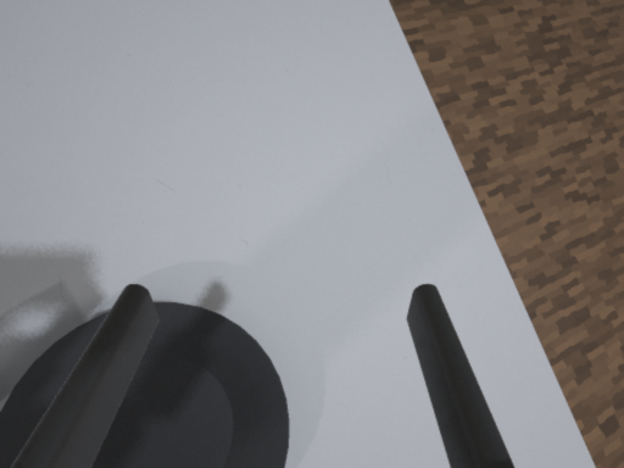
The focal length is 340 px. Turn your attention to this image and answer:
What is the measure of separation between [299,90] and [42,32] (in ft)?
0.743

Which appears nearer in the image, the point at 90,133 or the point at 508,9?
the point at 90,133

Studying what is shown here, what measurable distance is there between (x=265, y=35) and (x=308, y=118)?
96 mm

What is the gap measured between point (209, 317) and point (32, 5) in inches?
12.18

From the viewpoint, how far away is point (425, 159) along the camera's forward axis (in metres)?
0.364

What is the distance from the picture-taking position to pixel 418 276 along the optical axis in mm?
339

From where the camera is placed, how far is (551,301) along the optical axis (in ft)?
3.817

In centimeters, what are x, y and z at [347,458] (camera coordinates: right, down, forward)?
(3.1, 19.4, 29.4)

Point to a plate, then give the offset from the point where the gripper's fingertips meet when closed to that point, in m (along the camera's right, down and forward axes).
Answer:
(171, 397), offset (-0.099, 0.103, 0.144)

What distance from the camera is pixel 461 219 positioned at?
362 mm

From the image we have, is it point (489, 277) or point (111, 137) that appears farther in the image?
point (489, 277)

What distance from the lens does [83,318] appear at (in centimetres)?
26.5

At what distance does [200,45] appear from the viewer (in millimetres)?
325

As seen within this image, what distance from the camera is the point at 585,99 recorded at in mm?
1366

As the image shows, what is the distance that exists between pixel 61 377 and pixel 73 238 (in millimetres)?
104

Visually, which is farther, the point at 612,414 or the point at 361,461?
the point at 612,414

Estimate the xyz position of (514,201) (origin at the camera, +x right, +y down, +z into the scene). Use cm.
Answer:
(71.2, -11.3, 119.7)

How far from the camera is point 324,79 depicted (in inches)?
13.83
